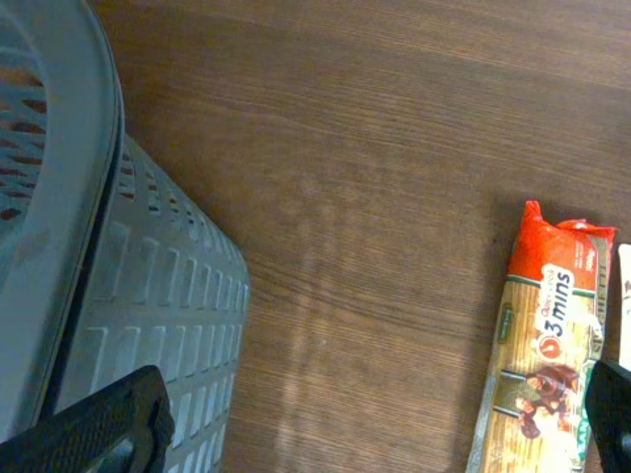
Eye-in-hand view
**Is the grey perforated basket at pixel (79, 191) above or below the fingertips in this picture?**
above

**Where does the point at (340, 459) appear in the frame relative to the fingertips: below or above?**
below

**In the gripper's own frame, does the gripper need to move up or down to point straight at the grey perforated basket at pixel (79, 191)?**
up

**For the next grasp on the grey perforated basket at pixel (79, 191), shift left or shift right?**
left

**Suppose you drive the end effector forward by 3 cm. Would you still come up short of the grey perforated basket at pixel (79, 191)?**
no

